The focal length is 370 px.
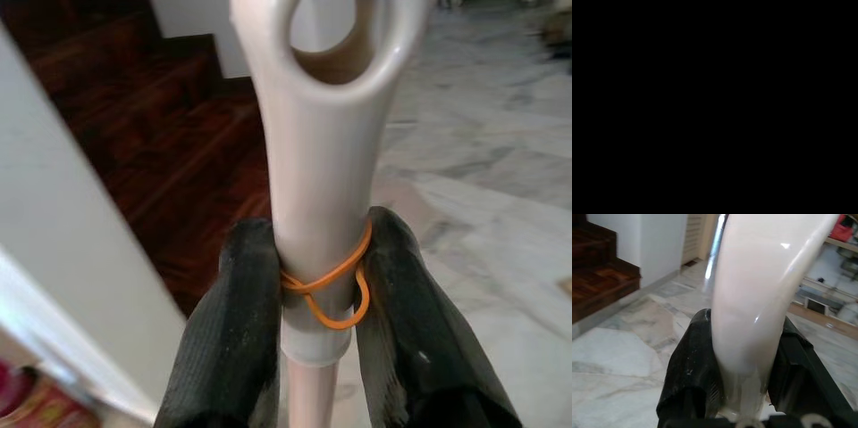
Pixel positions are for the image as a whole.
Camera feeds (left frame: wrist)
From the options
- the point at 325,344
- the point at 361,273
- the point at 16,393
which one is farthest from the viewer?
the point at 16,393

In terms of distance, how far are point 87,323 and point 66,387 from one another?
1.276ft

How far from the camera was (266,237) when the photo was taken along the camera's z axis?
0.263 ft

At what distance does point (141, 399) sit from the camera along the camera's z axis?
747mm

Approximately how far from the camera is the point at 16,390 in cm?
76.6

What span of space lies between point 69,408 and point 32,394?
8.8cm

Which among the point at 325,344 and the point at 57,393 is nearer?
the point at 325,344

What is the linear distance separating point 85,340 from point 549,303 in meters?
1.04

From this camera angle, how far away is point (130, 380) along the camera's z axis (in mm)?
703

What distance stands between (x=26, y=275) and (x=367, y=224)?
571 mm

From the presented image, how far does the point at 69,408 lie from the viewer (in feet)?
2.69

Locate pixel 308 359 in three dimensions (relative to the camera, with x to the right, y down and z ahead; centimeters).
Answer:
(0.5, 4.2, 10.5)

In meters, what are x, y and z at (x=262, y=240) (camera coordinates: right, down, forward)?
(-0.006, 0.006, 0.079)

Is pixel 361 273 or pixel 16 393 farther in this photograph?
pixel 16 393

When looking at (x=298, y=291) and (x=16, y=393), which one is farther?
(x=16, y=393)

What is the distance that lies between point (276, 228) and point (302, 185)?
14 millimetres

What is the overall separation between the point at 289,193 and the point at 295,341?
4.4 centimetres

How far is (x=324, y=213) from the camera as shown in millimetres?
69

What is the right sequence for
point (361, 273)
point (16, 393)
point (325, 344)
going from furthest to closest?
point (16, 393)
point (325, 344)
point (361, 273)

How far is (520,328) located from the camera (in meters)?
0.88

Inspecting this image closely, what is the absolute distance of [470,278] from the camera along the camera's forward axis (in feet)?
3.31

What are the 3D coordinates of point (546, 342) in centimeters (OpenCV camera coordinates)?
(60.0, 30.4, 85.2)

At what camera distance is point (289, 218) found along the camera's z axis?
73mm
